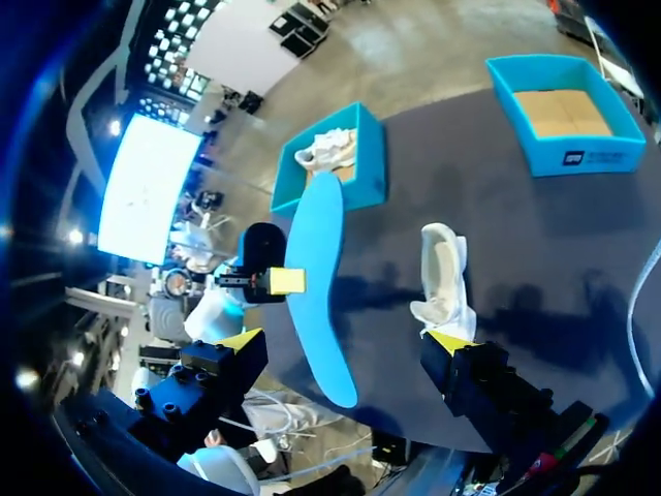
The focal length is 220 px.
the spot at (257, 109) distance to camera (centimeters): 440
the spot at (275, 422) to the spot at (383, 193) straight line (centimeters): 121
the spot at (275, 422) depth value (centimeters): 87
measured distance the spot at (358, 160) to the spot at (414, 244) (centimeters): 25
the spot at (358, 160) camera range (centimeters): 50
camera depth of the spot at (414, 244) (centimeters): 51
the spot at (319, 440) ↔ the spot at (257, 109) distance (centimeters): 655
the spot at (383, 193) camera distance (centimeters): 58
